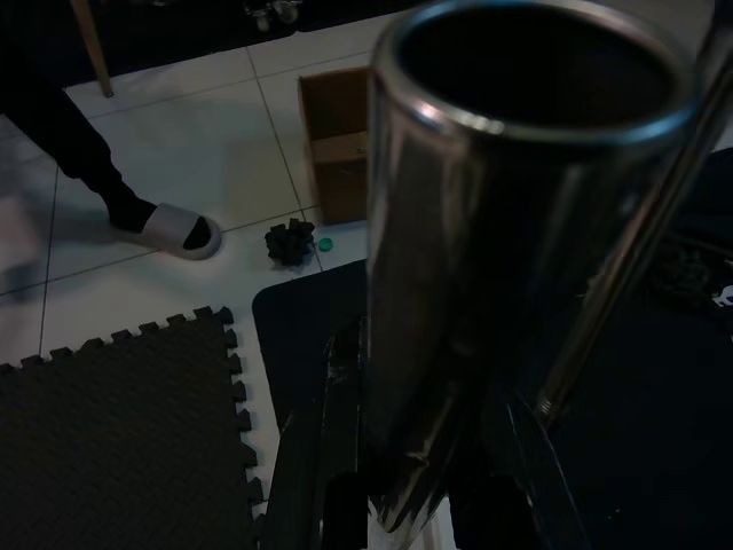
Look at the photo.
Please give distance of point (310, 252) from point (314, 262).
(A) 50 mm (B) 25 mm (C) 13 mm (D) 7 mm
B
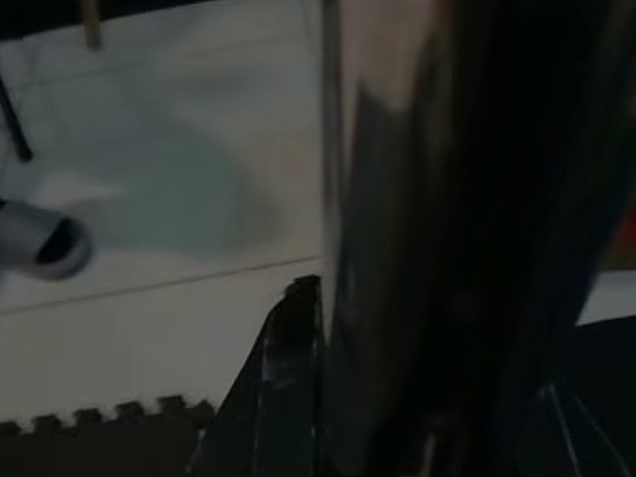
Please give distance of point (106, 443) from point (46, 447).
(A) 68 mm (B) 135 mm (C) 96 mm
A
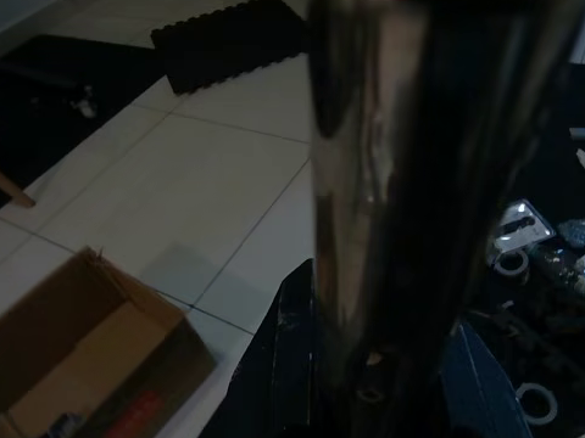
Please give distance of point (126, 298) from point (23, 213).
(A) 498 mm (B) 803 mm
A
